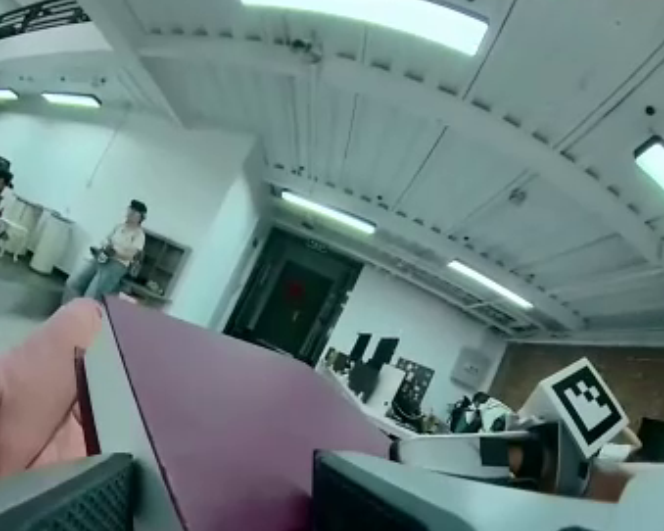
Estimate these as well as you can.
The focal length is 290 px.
> Give me the range from the camera to the surface at <273, 67>. [m] Just the number.
2.2
> Determine the additional camera distance of the surface at <328, 191> over the surface at <359, 102>. [m] Just the number.
1.7
> how far the surface at <273, 67> from the surface at <328, 191>
[m] Just the number.
2.2
> how far away is the surface at <388, 73> from the camera in this shot
[m] Just the number.
2.2
> Estimate the camera's range to the surface at <298, 251>. [m] Just the number.
5.9
> Say the depth of the surface at <330, 222>. [m] Just the number.
5.0
> How far away from the viewer does the surface at <402, 102> sit? [m] Just the number.
2.2
